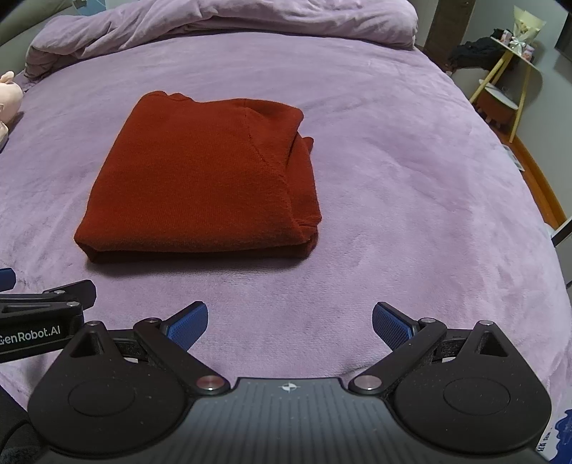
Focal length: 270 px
- larger camera distance the fuzzy lilac bed cover at (410, 178) or the surface at (138, 287): fuzzy lilac bed cover at (410, 178)
- the surface at (247, 41) z distance from camera (mm): 595
- sensor-to-surface at (144, 206) distance (mm): 211
- depth to the surface at (236, 31) (mm): 665
- depth to the surface at (211, 113) (mm): 290
